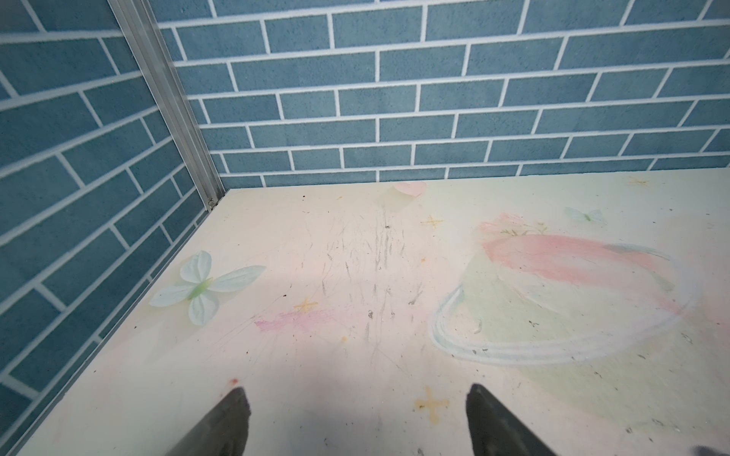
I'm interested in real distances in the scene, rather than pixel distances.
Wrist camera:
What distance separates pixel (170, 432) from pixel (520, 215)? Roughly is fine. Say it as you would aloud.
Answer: four hundred twenty-three millimetres
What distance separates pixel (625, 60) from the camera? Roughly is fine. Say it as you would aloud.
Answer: three hundred fifty-three millimetres
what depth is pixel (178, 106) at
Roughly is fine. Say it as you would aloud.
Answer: three hundred ninety-six millimetres
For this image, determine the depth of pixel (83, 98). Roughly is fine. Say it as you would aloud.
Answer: two hundred eighty-five millimetres
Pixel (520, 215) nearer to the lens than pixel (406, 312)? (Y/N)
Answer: N
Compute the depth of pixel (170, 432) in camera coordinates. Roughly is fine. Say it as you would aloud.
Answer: one hundred eighty-three millimetres
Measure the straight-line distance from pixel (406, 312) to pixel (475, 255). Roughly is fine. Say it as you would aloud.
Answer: one hundred fourteen millimetres
